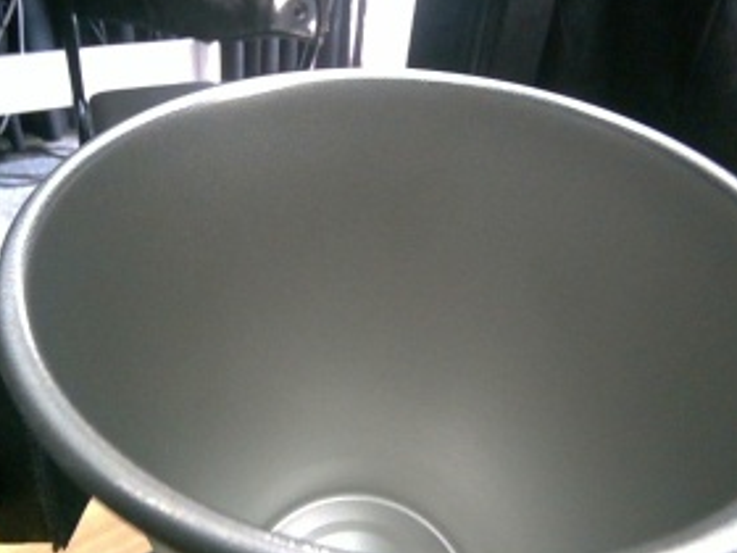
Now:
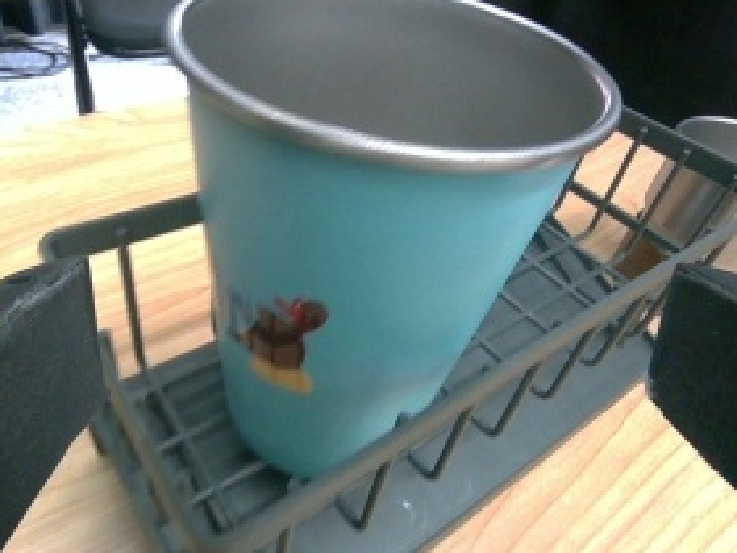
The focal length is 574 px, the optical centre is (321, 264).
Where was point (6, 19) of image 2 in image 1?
[26, 128]
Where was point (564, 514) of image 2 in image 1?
out of view
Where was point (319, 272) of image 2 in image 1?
out of view
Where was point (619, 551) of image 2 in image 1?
out of view
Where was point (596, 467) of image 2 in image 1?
out of view
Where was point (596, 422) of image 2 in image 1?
out of view
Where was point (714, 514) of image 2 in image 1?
out of view
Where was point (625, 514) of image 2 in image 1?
out of view
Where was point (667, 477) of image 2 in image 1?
out of view
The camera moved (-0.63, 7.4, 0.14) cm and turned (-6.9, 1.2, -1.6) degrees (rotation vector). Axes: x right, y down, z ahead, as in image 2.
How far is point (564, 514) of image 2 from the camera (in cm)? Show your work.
Match in image 1: out of view, so can't triangulate
Depth ≈ 21.0 cm
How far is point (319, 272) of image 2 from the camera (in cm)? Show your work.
Match in image 1: out of view, so can't triangulate
Depth ≈ 10.0 cm
